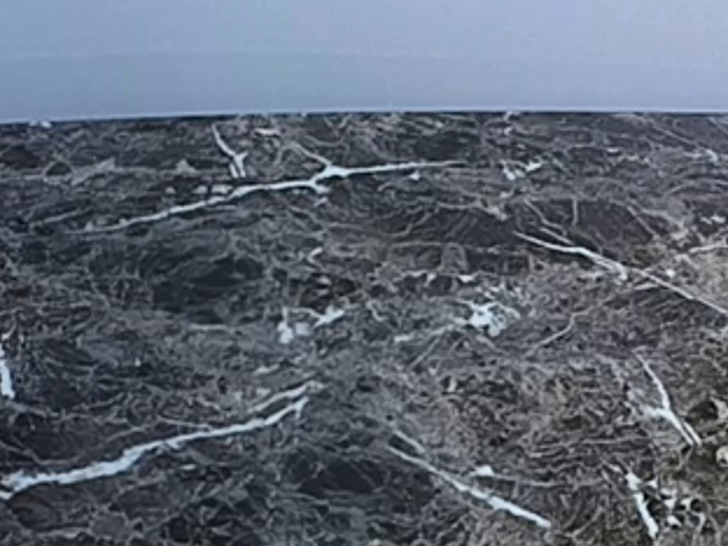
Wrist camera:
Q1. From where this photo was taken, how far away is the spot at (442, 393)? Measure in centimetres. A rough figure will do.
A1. about 41 cm

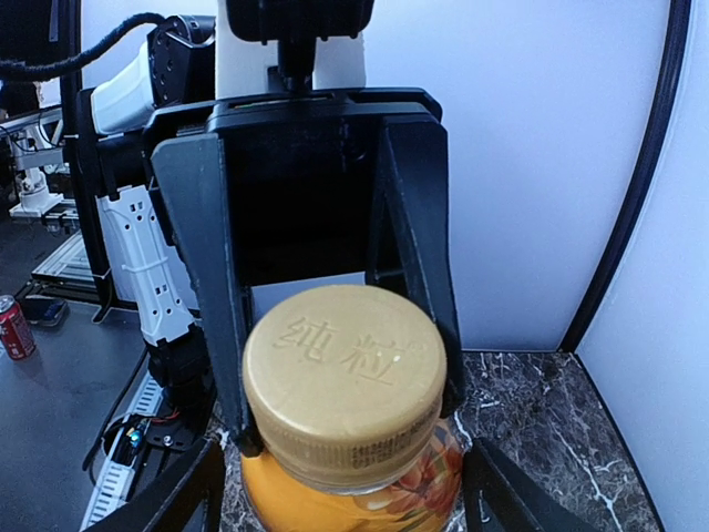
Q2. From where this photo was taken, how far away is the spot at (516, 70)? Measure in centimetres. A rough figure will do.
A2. about 48 cm

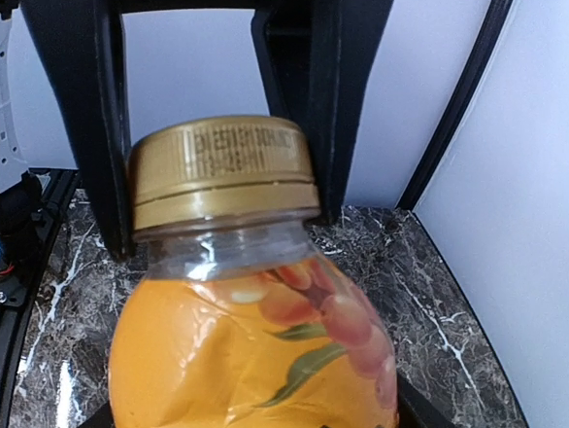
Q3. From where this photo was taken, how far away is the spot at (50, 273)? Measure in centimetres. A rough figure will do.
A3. about 38 cm

